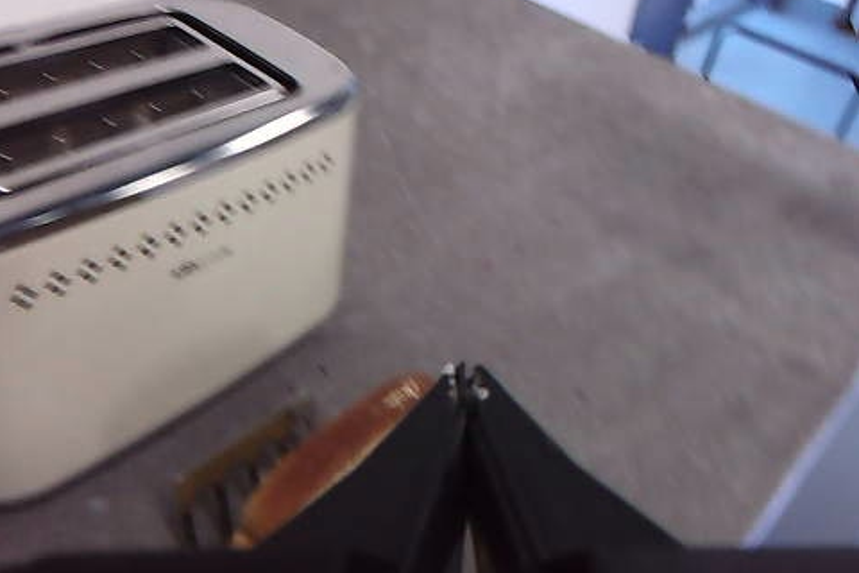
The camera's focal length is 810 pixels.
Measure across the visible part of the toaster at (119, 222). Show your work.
Physical size: about 24.2 cm
Edges: (119, 6), (119, 452)
Size in the image = 452 - 6 = 446 px
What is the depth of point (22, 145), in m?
0.35
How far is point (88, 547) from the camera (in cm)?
39.4
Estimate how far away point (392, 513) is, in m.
0.09
